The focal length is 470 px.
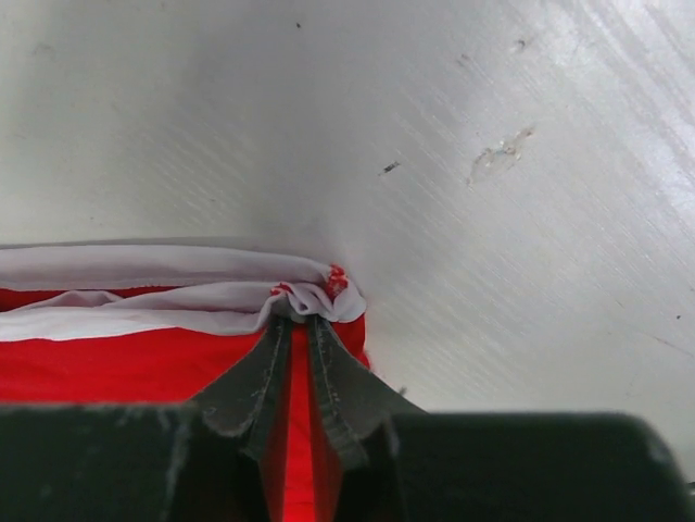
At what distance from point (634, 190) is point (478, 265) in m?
0.040

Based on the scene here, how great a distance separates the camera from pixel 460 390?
0.170m

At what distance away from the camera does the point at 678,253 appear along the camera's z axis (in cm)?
12.2

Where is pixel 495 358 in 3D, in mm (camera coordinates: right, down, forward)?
(48, 32, 156)

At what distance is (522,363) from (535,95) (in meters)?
0.090

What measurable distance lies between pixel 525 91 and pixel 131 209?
0.108 metres

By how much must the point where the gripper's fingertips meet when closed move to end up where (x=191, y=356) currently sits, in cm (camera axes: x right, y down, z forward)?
(-4.2, 1.7, 1.5)

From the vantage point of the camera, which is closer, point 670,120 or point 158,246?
point 670,120

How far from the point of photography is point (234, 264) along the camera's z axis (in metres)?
0.138

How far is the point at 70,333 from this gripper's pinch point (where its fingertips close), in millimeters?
86

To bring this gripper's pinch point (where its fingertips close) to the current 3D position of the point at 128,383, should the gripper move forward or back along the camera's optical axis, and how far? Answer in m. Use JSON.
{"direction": "forward", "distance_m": 0.028}

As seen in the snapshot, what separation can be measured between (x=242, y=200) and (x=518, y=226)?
0.073 meters

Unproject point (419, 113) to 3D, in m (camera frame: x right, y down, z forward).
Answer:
(0.016, -0.033, 0.106)

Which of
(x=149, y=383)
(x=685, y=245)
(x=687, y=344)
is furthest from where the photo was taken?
(x=149, y=383)

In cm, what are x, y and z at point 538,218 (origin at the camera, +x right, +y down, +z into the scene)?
(4.8, -1.1, 12.0)

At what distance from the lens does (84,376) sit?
0.579ft

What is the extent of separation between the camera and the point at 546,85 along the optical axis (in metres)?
0.099

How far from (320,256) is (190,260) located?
0.041m

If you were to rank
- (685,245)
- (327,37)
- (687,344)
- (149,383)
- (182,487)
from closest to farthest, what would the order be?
(182,487)
(327,37)
(685,245)
(687,344)
(149,383)

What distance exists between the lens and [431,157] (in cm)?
11.2

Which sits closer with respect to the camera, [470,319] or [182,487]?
[182,487]

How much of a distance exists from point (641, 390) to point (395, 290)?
0.089 metres

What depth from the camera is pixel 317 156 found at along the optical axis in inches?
4.53

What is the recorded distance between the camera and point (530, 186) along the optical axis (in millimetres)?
115

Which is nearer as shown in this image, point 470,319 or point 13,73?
point 13,73

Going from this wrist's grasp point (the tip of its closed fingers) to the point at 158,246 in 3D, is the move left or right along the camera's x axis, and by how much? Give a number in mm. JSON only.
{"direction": "left", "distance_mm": 44}

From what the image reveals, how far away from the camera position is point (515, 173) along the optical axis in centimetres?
11.3
